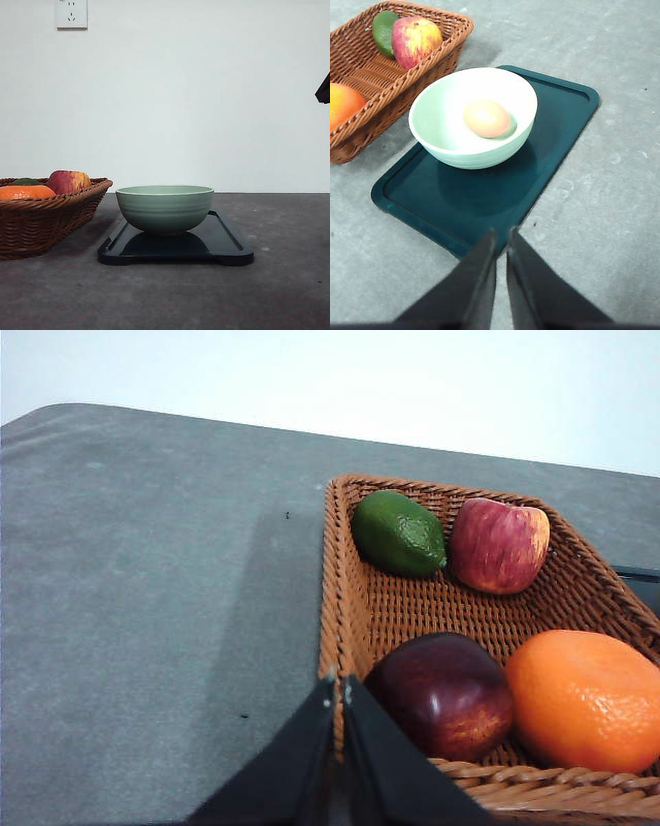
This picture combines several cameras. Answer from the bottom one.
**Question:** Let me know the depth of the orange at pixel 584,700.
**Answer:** 8.2 inches

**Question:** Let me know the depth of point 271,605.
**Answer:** 13.4 inches

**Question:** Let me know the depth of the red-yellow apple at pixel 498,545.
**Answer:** 13.1 inches

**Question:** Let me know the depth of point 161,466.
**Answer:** 20.6 inches

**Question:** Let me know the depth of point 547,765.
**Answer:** 9.0 inches

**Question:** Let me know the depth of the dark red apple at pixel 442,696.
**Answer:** 7.8 inches

